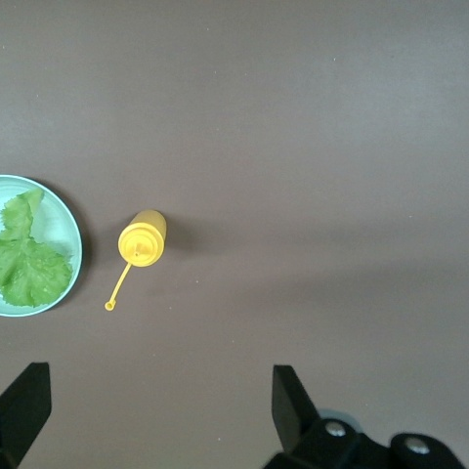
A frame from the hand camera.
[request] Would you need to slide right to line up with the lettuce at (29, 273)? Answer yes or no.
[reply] No
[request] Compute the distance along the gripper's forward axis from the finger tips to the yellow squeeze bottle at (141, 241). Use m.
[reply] About 0.230 meters
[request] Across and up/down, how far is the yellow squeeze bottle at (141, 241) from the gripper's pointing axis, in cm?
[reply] Left 3.7 centimeters / up 2.7 centimeters
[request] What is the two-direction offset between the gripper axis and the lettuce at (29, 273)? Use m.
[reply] Left 0.211 meters / down 0.035 meters
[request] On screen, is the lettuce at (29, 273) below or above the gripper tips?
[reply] Above
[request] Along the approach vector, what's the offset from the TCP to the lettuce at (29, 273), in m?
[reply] About 0.366 meters
